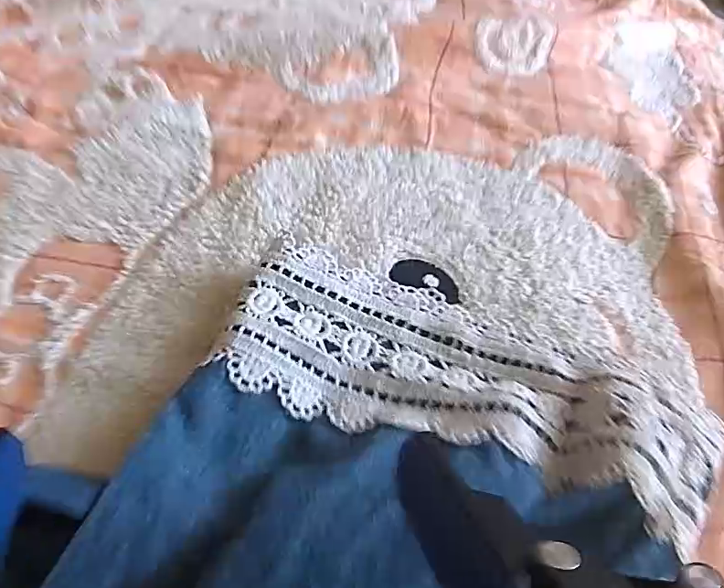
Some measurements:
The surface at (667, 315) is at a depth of 0.236 metres.
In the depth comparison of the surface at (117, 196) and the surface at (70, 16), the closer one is the surface at (117, 196).
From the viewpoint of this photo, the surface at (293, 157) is 0.277 metres away.
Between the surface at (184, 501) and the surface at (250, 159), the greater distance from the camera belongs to the surface at (250, 159).
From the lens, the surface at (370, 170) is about 0.278 metres away.
